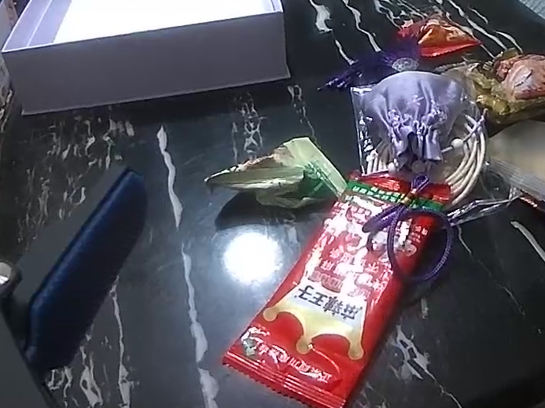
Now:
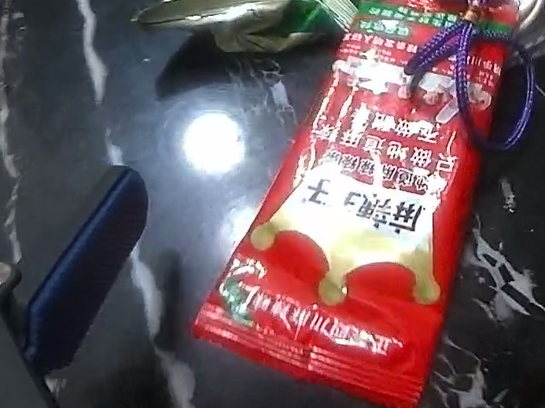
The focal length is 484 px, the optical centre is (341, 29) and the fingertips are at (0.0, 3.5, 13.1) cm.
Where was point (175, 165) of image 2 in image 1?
[224, 271]
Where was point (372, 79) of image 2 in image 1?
[346, 231]
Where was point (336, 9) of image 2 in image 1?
[334, 183]
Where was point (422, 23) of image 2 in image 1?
[383, 199]
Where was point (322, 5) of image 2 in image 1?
[324, 181]
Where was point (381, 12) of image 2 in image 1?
[360, 189]
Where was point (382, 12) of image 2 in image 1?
[360, 190]
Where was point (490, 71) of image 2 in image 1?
[419, 232]
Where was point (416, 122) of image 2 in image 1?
[366, 259]
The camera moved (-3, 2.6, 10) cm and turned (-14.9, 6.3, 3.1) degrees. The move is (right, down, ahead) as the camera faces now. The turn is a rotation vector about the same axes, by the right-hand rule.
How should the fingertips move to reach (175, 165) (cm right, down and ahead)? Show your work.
Same point in image 1: (224, 271)
Lens distortion: too large to triangulate
Depth ≈ 14.2 cm
Right of the camera ≈ -5.2 cm
Down from the camera ≈ 4.3 cm
Offset = (right, down, depth) − fingertips = (-5.2, 4.3, 14.2) − (0.0, 3.5, 13.1) = (-5.2, 0.8, 1.1) cm
Is that point where the fingertips would close? no
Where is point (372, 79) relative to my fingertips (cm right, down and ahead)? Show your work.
Same point in image 1: (346, 231)
Lens distortion: large, but it has little effect on this depth
Without the rotation = (346, 231) rotated by (14.9, -6.3, -3.1) degrees = (301, 96)
Disparity in x = 301 − 372 = -71 px
Pixels from centre = 301 − 341 = -40 px
Depth = (focal length × move right − pixels from centre × move ahead) / disparity = (484 × (-3) − (-40) × 10) / (-71) = (-1452 − (-400)) / (-71) = -1052 / (-71) = 14.8 cm
Right of the camera = (x − centre x) × depth / focal length = (372 − 341) × 14.8 / 484 = 0.9 cm
Down from the camera = (y − centre y) × depth / focal length = (79 − 29) × 14.8 / 484 = 1.5 cm
Offset = (right, down, depth) − fingertips = (0.9, 1.5, 14.8) − (0.0, 3.5, 13.1) = (0.9, -2.0, 1.7) cm
Is that point where the fingertips would close? no
